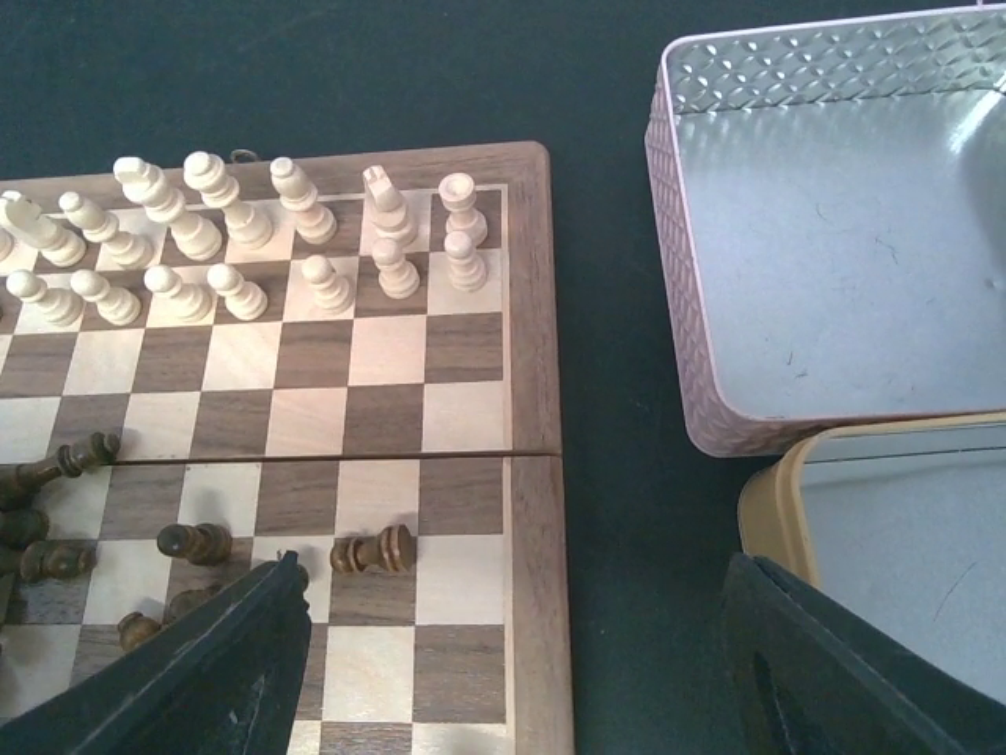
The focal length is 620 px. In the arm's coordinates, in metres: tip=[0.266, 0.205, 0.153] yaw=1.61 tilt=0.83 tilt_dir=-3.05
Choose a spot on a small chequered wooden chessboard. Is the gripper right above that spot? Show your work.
Small chequered wooden chessboard: pixel (302, 428)
Where the gripper would land: (535, 610)
Offset right in the picture ≈ -0.088 m
Offset up in the picture ≈ 0.067 m
Picture right, in the arm's axes = (cos(yaw), sin(yaw)) = (cos(1.61), sin(1.61)) = (-0.039, 0.999)
Picture up, in the arm's axes = (-sin(yaw), cos(yaw)) = (-0.999, -0.039)
Move = offset right × picture right + offset up × picture up = -0.088 × (-0.039, 0.999) + 0.067 × (-0.999, -0.039) = (-0.064, -0.091) m
Target = tip + move = (0.266, 0.205) + (-0.064, -0.091) = (0.202, 0.114) m
Distance to move = √((-0.064)² + (-0.091)²) = 0.111 m
Lined up (within 0.02 m)? 0.111 ≥ 0.02, so no
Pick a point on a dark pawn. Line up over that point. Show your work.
Dark pawn: pixel (205, 543)
Where the gripper would land: (535, 610)
Offset right in the picture ≈ -0.113 m
Offset up in the picture ≈ 0.021 m
Picture right, in the arm's axes = (cos(yaw), sin(yaw)) = (cos(1.61), sin(1.61)) = (-0.039, 0.999)
Picture up, in the arm's axes = (-sin(yaw), cos(yaw)) = (-0.999, -0.039)
Move = offset right × picture right + offset up × picture up = -0.113 × (-0.039, 0.999) + 0.021 × (-0.999, -0.039) = (-0.017, -0.114) m
Target = tip + move = (0.266, 0.205) + (-0.017, -0.114) = (0.249, 0.091) m
Distance to move = √((-0.017)² + (-0.114)²) = 0.115 m
Lined up before moving (within 0.02 m)? 0.115 ≥ 0.02, so no
